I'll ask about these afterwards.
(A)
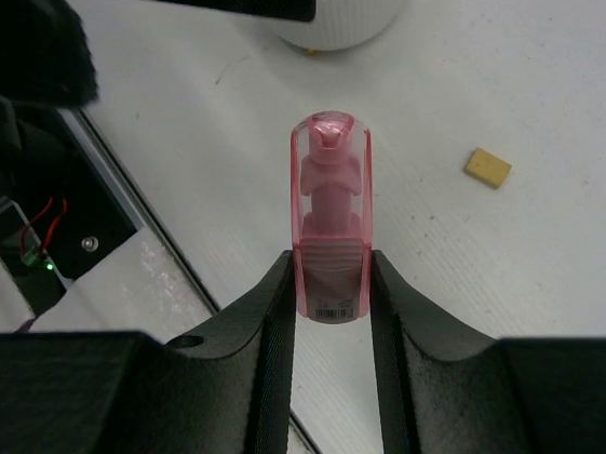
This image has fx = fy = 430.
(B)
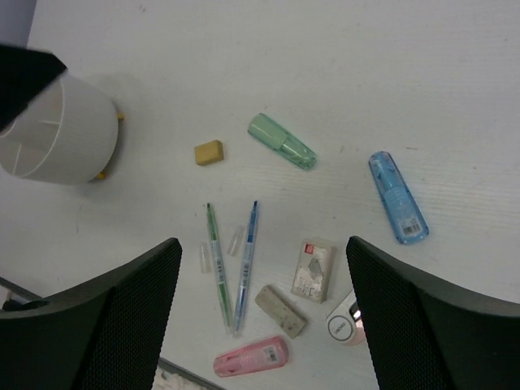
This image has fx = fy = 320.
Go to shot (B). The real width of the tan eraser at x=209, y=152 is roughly 2.4 centimetres.
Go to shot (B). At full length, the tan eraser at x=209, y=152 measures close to 3.6 centimetres.
